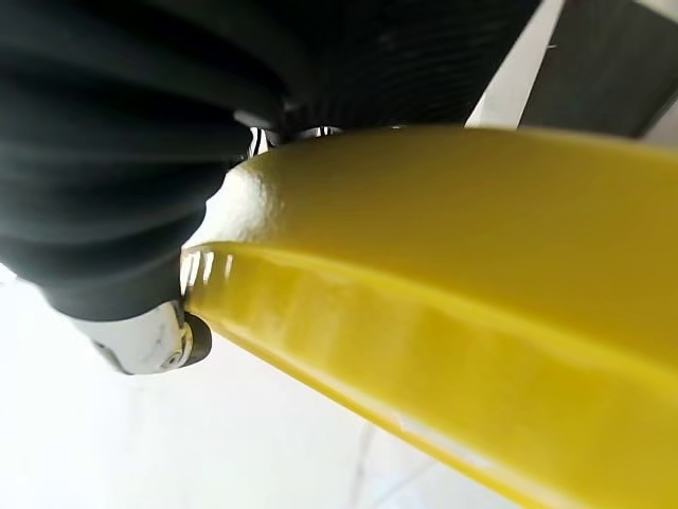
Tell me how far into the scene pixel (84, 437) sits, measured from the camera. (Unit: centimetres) 68.5 centimetres.
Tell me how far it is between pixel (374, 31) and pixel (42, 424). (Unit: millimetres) 971 millimetres.
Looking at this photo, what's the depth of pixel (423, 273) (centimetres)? 6.0 centimetres.
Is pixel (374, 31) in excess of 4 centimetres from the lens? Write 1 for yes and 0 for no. 1
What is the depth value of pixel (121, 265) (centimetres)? 6.6 centimetres.
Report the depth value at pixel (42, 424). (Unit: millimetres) 718 millimetres.
